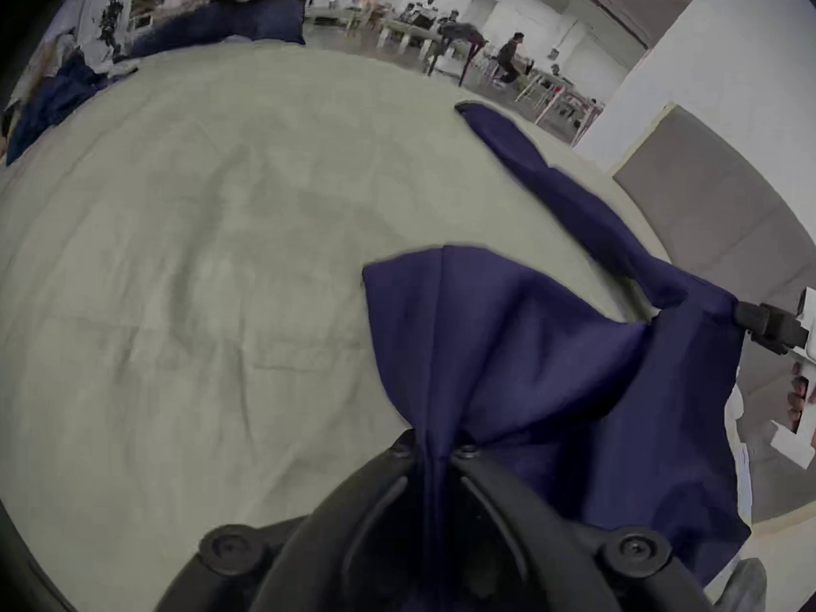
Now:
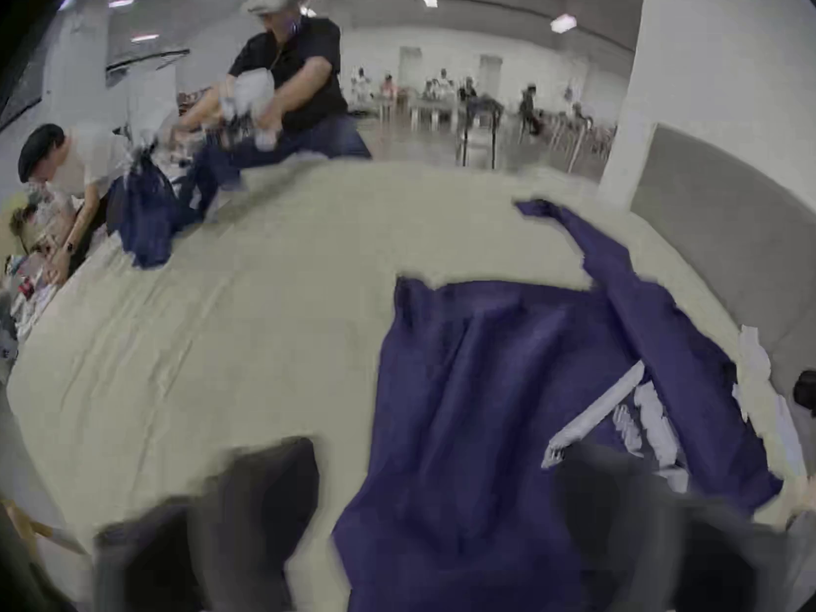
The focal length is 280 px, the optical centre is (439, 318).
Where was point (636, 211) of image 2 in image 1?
[619, 182]
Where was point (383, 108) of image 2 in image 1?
[353, 19]
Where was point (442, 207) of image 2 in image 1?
[379, 101]
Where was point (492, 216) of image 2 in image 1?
[454, 130]
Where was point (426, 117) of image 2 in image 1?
[397, 38]
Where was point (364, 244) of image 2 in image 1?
[219, 139]
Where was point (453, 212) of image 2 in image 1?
[394, 110]
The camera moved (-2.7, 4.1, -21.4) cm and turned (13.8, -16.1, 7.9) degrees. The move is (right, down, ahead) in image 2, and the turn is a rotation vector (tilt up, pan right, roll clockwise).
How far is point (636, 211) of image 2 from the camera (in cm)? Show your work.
Match in image 1: (619, 182)
Lens distortion: too large to triangulate
Depth ≈ 86.5 cm
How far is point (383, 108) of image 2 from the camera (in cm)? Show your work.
Match in image 1: (353, 19)
Lens distortion: too large to triangulate
Depth ≈ 616.5 cm
